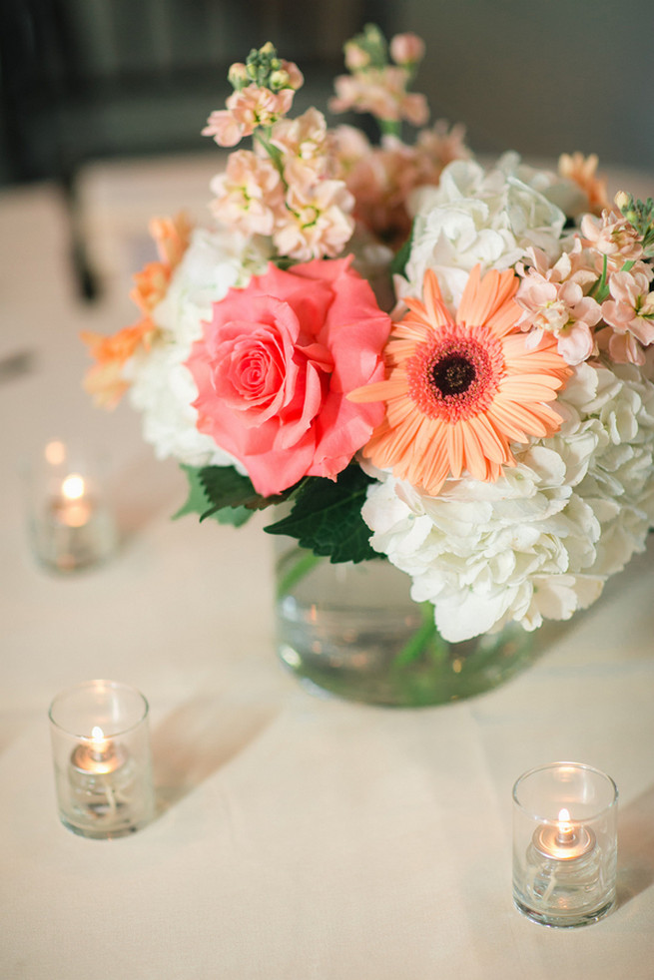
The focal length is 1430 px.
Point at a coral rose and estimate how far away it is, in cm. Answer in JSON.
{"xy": [291, 372], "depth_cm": 58.8}
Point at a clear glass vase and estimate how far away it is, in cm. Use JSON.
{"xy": [379, 637], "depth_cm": 70.1}
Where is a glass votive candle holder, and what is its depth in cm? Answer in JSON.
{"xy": [565, 844], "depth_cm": 59.7}
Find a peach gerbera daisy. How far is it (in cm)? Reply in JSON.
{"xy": [462, 385], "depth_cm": 60.1}
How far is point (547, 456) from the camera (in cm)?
59.6
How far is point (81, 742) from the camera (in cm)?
63.3
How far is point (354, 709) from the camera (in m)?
0.717
